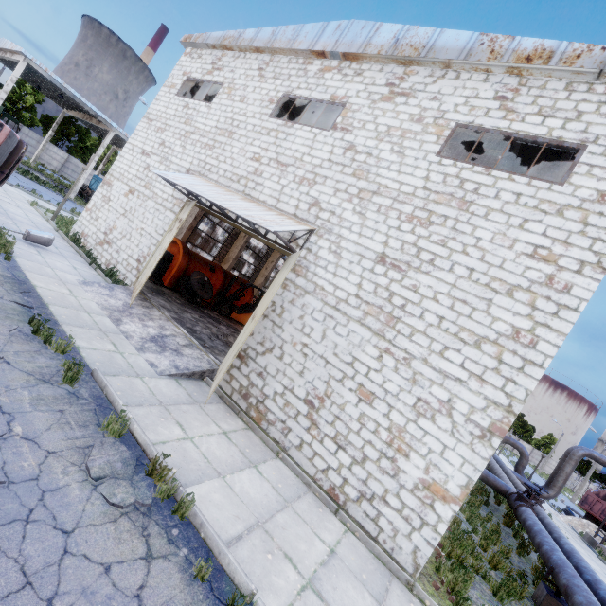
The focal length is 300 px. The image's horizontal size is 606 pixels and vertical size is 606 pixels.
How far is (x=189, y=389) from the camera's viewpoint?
7.55 m

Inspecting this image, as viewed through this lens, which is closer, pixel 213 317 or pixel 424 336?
pixel 424 336

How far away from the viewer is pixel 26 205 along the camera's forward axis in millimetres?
15656

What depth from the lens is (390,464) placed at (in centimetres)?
645

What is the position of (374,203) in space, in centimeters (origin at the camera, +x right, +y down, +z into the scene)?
(196, -274, 830)

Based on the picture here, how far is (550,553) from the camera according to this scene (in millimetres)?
8250

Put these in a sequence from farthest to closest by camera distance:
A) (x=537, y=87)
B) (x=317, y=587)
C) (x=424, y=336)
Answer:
(x=537, y=87) > (x=424, y=336) > (x=317, y=587)

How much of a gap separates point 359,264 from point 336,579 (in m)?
6.30

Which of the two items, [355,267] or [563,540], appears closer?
[355,267]

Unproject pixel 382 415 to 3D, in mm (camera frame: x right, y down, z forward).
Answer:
(1769, 2511, 6781)

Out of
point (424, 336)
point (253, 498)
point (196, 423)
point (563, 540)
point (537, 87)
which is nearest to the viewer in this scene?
point (253, 498)

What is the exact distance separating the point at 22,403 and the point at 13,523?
1.90 metres

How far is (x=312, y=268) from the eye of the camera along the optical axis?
8555mm

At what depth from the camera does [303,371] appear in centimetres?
784

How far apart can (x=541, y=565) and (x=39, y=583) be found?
13.4m

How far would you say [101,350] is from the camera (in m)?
6.82

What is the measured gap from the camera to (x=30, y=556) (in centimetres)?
279

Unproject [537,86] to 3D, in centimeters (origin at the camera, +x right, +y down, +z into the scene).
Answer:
(564, -521, 730)

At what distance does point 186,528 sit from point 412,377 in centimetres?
500

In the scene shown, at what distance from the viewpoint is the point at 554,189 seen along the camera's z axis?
258 inches

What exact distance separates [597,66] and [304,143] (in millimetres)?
7191

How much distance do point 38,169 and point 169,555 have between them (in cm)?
4643
